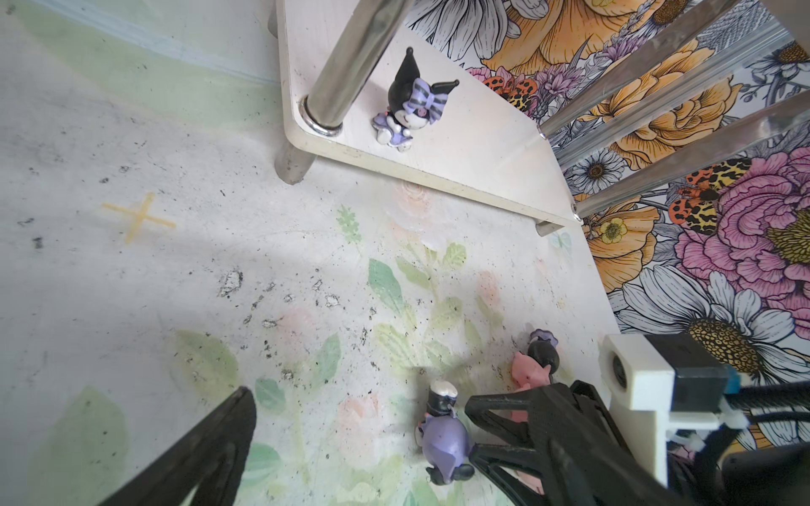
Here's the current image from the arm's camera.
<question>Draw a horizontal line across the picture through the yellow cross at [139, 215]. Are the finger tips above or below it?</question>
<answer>Below</answer>
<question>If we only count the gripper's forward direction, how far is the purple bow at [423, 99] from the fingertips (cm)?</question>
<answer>~14.6 cm</answer>
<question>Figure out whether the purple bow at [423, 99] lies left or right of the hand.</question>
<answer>Right</answer>
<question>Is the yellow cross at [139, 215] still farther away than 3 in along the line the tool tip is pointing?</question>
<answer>Yes</answer>
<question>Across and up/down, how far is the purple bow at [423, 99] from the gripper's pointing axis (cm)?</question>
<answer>Right by 2.1 cm, up by 8.3 cm</answer>
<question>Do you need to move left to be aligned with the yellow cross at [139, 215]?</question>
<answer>Yes</answer>
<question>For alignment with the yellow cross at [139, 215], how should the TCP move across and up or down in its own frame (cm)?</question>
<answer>Left by 14.6 cm, up by 2.8 cm</answer>
